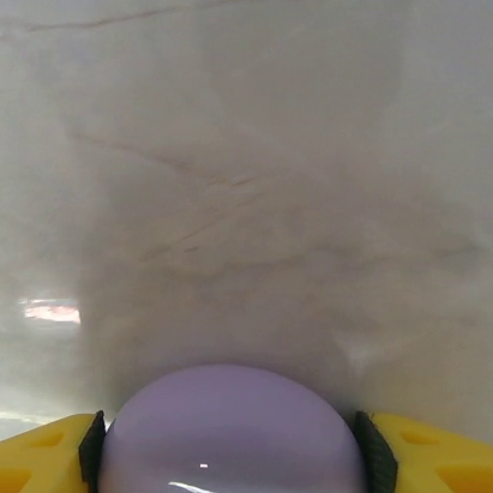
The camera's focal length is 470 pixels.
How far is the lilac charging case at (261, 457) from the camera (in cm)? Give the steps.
Real size ≈ 4.4 cm
Edge pixels: (103, 457), (360, 457)
Size in pixels = 360 − 103 = 257 px
Depth = focal length × real size ÷ size in pixels = 470 × 4.4 ÷ 257 = 8.0 cm
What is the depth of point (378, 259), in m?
0.076
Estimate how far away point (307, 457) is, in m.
0.075
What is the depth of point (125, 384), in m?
0.095
